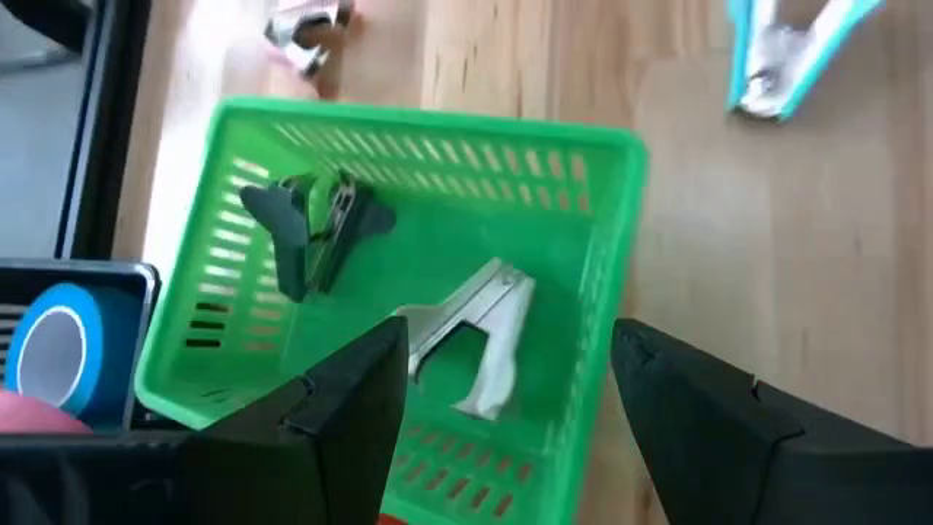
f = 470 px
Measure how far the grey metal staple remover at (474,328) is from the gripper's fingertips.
About 65 mm
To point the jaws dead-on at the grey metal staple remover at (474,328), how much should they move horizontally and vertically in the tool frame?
9 mm left and 26 mm down
